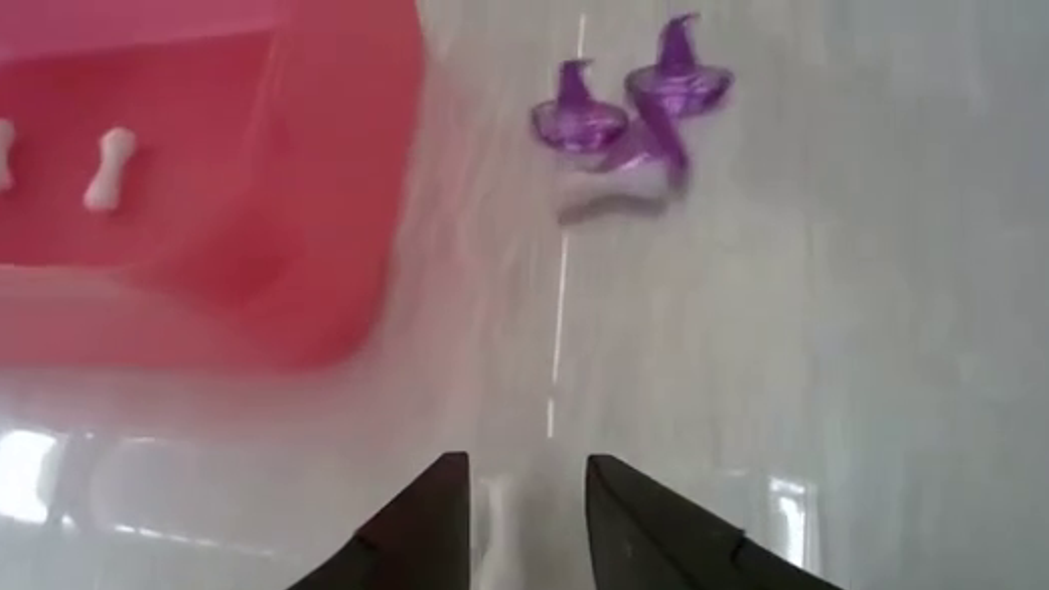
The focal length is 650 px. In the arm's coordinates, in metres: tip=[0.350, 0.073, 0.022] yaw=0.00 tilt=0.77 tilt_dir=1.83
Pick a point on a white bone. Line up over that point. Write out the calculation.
White bone: at (496, 542)
Spot straight below the gripper: (552, 509)
Error right in the image ≈ -0.012 m
Error up in the image ≈ -0.006 m
Image right, in the arm's axes = (cos(yaw), sin(yaw)) = (cos(0.00), sin(0.00)) = (1.000, 0.000)
Image up, in the arm's axes = (-sin(yaw), cos(yaw)) = (0.000, 1.000)
Move = error right * image right + error up * image up = -0.012 * (1.000, 0.000) + (-0.006) * (0.000, 1.000) = (-0.012, -0.006) m
Goal = tip + move = (0.350, 0.073) + (-0.012, -0.006) = (0.338, 0.067) m
Length of the move = sqrt((-0.012)^2 + (-0.006)^2) = 0.013 m
Lined up before the move (within 0.02 m)? 0.013 < 0.02, so yes
